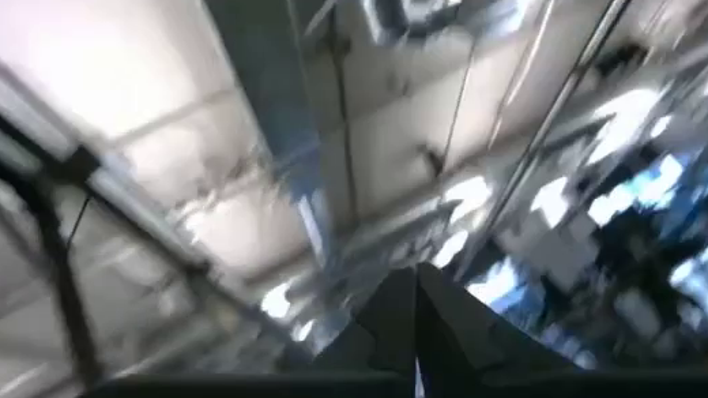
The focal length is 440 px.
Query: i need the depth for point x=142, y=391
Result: Around 0.035 m.
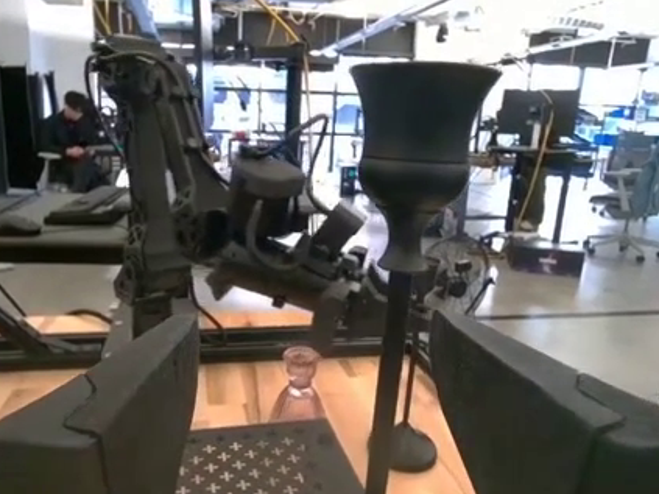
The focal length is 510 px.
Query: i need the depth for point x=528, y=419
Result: Around 0.076 m.
